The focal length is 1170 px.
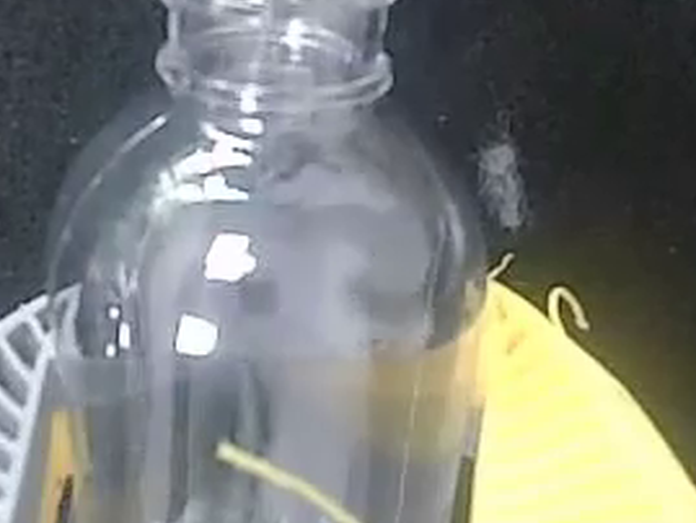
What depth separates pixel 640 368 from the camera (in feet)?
0.600

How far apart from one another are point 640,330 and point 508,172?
1.22 inches

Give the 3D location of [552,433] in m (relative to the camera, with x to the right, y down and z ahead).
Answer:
(0.019, 0.016, 0.114)

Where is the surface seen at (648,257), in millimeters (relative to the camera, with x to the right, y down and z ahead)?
(45, -1, 180)

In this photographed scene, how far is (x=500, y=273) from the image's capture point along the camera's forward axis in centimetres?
17.9

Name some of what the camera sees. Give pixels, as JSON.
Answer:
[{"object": "clear bottle", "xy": [260, 332]}]

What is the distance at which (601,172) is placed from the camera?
0.582ft

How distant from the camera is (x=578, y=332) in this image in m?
0.181

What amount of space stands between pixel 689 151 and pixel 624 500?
86 mm

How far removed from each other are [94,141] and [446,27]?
0.055m

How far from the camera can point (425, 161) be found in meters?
0.175

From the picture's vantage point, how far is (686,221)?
7.07 inches

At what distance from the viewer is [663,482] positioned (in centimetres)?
10.6

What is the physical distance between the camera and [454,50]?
173 mm
